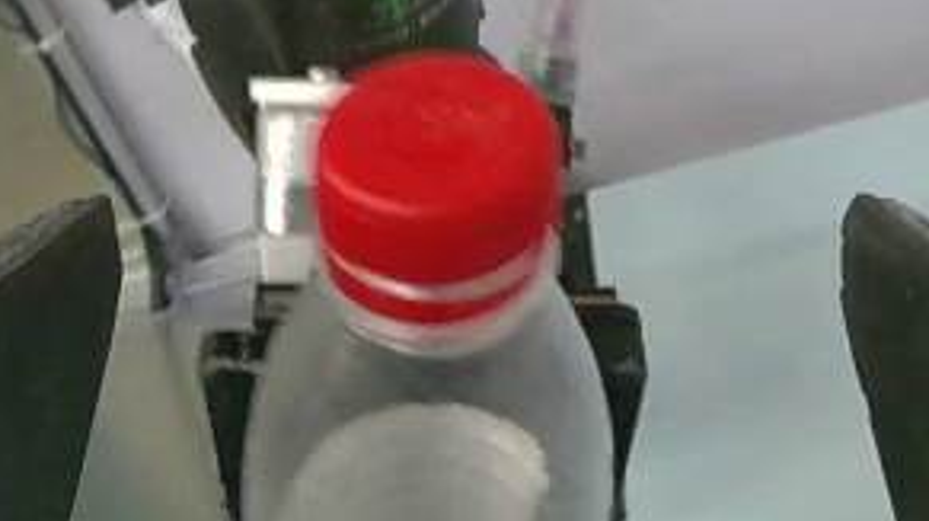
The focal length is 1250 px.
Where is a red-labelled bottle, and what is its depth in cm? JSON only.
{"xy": [426, 439], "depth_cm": 17.7}
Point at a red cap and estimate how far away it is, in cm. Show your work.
Location: (442, 158)
Endpoints: (438, 52), (438, 324)
Apparent size = 324 - 52 = 272 px
Physical size ~ 3.6 cm
Depth = focal length * physical size / apparent size = 1250 * 3.6 / 272 = 16.5 cm
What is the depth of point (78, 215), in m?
0.137
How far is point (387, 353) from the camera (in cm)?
17.1
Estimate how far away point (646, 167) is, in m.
0.969
